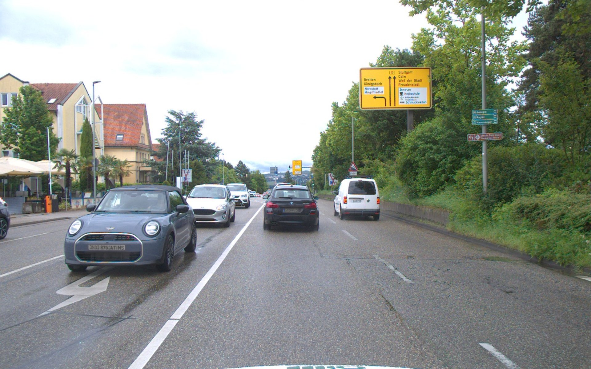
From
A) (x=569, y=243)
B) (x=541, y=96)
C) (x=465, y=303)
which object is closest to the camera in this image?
(x=465, y=303)

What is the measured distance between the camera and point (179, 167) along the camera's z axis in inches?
3093

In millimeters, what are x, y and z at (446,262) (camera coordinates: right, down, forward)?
(2875, 1521, 9757)

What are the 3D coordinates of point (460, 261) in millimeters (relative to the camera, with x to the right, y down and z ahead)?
(3150, 1502, 9779)

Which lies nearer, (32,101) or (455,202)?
(455,202)

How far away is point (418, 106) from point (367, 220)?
25.0 ft

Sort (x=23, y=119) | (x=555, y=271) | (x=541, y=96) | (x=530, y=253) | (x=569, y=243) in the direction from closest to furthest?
1. (x=555, y=271)
2. (x=569, y=243)
3. (x=530, y=253)
4. (x=541, y=96)
5. (x=23, y=119)

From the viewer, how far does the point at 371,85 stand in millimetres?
24818

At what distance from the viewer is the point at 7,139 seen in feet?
163

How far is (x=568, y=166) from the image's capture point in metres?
14.2

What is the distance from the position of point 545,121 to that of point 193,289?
41.5 ft

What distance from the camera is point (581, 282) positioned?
7.73 metres

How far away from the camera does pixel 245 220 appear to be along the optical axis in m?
19.8

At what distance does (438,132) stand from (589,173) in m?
7.92

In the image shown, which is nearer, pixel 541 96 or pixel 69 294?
pixel 69 294

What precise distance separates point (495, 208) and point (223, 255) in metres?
8.22

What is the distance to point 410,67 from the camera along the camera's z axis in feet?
81.4

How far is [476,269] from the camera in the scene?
8892mm

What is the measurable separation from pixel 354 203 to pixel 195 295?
1507 centimetres

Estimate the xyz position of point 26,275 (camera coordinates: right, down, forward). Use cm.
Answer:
(-434, 143, 787)

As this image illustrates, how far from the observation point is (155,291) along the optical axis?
691 centimetres

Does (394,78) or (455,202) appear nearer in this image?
(455,202)

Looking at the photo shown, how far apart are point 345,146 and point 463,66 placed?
92.0ft
